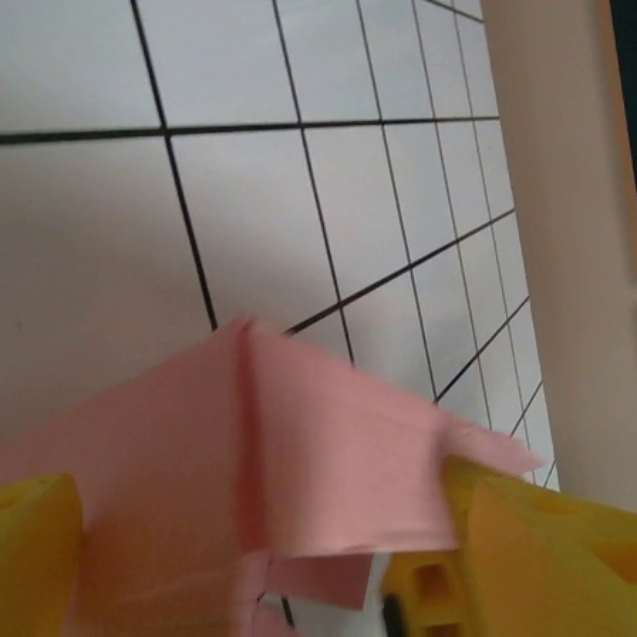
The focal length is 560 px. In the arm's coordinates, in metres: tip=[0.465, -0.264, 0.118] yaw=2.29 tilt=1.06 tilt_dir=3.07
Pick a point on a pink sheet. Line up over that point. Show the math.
Pink sheet: at (248, 452)
Where the gripper would land: (274, 503)
Gap right in the image ≈ -0.007 m
Gap up in the image ≈ 0.009 m
Image right, in the arm's axes = (cos(yaw), sin(yaw)) = (cos(2.29), sin(2.29)) = (-0.659, 0.752)
Image up, in the arm's axes = (-sin(yaw), cos(yaw)) = (-0.752, -0.659)
Move = gap right × image right + gap up × image up = -0.007 × (-0.659, 0.752) + 0.009 × (-0.752, -0.659) = (-0.002, -0.011) m
Goal = tip + move = (0.465, -0.264) + (-0.002, -0.011) = (0.463, -0.275) m
Length of the move = √((-0.002)² + (-0.011)²) = 0.011 m
Lined up before moving (within 0.02 m)? 0.011 < 0.02, so yes
